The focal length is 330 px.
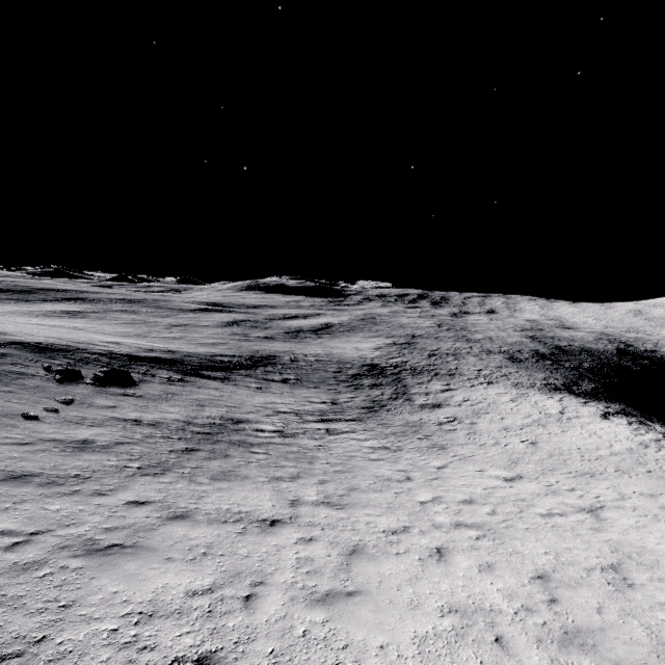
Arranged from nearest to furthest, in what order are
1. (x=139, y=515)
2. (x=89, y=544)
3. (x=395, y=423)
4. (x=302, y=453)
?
(x=89, y=544)
(x=139, y=515)
(x=302, y=453)
(x=395, y=423)

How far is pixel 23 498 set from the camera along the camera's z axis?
7.21m

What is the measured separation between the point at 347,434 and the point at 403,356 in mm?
30592

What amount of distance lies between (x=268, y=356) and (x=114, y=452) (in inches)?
1164

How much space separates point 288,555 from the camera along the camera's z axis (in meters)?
7.04

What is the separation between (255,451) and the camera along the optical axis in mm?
14086

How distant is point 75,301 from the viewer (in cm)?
7706

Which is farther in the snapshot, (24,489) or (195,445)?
(195,445)

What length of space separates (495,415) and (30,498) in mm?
27807

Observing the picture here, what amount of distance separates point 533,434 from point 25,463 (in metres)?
25.4

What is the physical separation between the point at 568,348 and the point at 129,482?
71.2 m

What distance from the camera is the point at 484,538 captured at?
353 inches

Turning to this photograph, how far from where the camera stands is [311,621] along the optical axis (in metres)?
5.23

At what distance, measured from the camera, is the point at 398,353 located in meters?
51.0

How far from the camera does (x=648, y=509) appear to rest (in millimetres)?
11797

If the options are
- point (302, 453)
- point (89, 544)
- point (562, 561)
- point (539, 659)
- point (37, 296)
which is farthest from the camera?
point (37, 296)

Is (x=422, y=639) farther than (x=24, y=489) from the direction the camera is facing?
No

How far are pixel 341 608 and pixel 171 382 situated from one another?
21221 millimetres

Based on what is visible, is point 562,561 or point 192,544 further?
point 562,561

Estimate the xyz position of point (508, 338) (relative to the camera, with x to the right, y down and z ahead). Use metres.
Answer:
(35.82, 1.16, 67.62)

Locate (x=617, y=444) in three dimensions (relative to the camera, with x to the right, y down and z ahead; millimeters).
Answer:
(17156, 6719, 20000)

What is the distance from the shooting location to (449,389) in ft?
113

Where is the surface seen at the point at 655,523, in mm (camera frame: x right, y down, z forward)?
(10461, 6182, 10781)
